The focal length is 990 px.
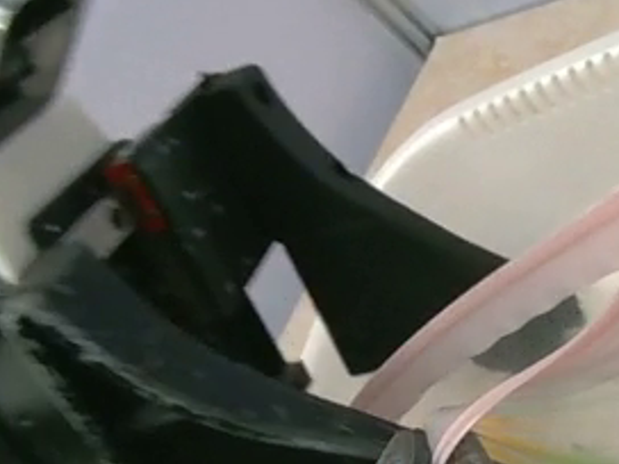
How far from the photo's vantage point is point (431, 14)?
1.07 meters

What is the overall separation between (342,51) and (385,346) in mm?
795

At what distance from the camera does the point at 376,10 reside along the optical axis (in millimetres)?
1077

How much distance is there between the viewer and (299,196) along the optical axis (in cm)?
28.2

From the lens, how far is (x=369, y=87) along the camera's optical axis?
42.31 inches

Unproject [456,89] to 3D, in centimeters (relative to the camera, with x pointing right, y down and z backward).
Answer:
(14.4, -13.6, -95.3)

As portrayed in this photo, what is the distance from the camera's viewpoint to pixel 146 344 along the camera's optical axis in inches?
7.86

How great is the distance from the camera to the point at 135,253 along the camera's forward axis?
256mm

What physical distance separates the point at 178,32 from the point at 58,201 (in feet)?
2.47

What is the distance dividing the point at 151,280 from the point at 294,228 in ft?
0.16

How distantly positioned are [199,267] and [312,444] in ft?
0.24

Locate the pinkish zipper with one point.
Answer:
[570, 249]

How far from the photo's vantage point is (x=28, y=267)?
0.684 feet

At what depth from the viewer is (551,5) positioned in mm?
906

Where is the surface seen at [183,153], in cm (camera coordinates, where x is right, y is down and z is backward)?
(-3.1, -2.0, -26.6)
